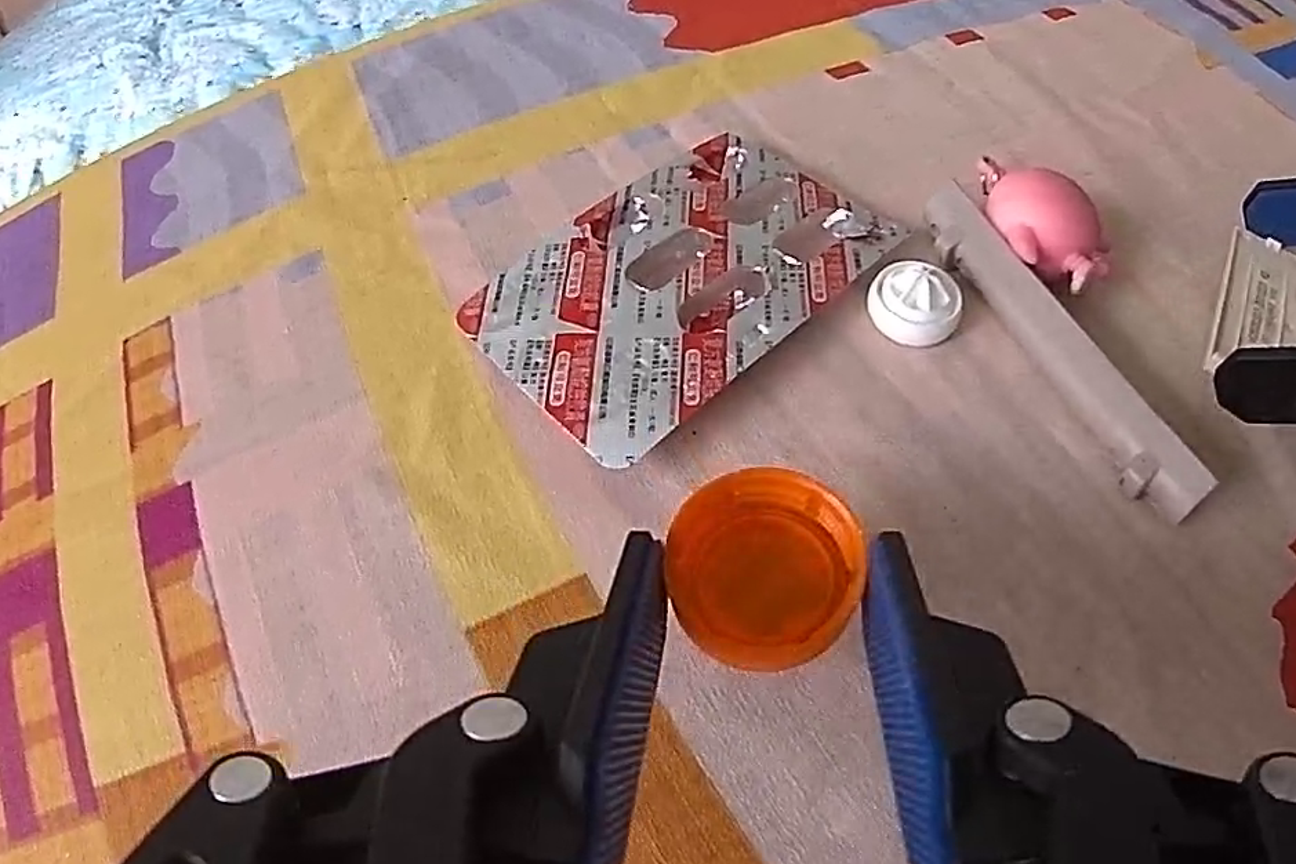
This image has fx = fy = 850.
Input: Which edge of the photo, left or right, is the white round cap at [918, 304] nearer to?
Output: right
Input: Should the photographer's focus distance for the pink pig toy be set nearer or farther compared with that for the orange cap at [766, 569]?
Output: farther
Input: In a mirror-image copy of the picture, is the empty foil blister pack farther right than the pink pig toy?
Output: yes
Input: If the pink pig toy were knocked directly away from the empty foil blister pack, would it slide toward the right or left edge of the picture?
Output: right
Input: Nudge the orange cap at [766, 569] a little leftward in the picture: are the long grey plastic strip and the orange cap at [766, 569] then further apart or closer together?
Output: further apart
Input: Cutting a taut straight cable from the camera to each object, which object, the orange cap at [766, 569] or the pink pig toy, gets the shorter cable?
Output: the orange cap
